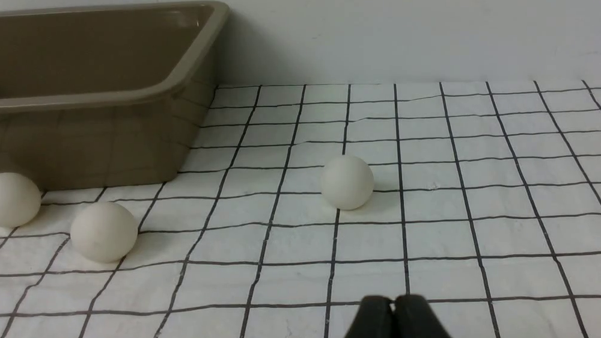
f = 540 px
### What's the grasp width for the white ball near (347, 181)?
38 mm

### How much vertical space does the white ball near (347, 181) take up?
36 mm

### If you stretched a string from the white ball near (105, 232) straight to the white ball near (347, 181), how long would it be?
161 mm

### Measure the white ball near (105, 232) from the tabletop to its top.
35 mm

